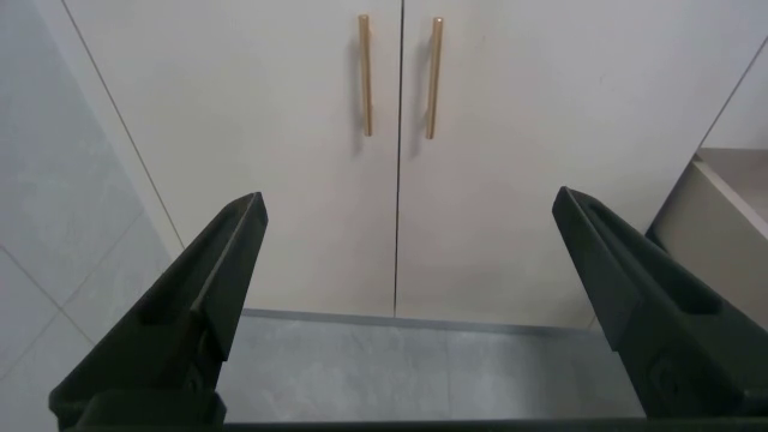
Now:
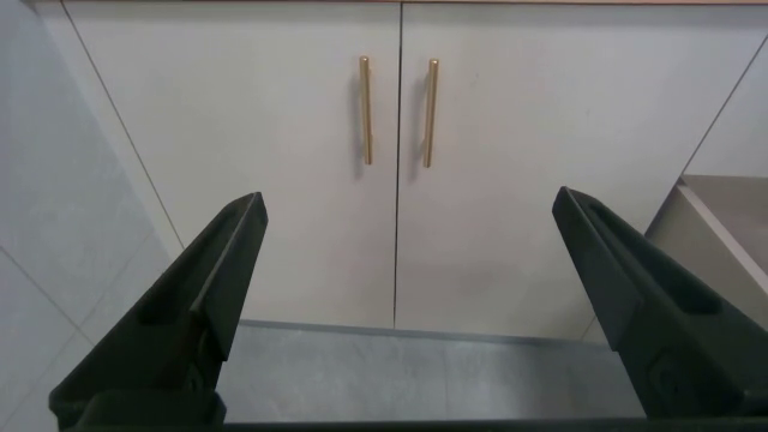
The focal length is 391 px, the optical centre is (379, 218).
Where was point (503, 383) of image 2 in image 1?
[507, 374]
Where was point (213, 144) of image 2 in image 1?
[204, 116]
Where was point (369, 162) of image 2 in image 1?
[369, 134]
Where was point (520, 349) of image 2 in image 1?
[523, 340]
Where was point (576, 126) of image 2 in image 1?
[588, 95]
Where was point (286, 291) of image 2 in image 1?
[282, 276]
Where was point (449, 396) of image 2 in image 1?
[451, 388]
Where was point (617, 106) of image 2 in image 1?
[632, 72]
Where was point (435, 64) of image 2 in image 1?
[439, 22]
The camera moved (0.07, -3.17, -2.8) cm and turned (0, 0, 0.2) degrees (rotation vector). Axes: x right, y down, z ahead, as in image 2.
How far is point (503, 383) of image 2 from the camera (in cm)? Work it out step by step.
Same point in image 1: (507, 374)
Lens distortion: small
Corrected for the turn = (507, 374) rotated by (0, 0, -0.2) degrees = (508, 374)
Shift in y = 374 - 383 = -9 px, too small to triangulate
Depth ≈ 87.3 cm
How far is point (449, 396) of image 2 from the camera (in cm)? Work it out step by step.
Same point in image 1: (451, 388)
Lens distortion: small
Corrected for the turn = (451, 388) rotated by (0, 0, -0.2) degrees = (452, 388)
Shift in y = 388 - 396 = -8 px, too small to triangulate
Depth ≈ 85.2 cm
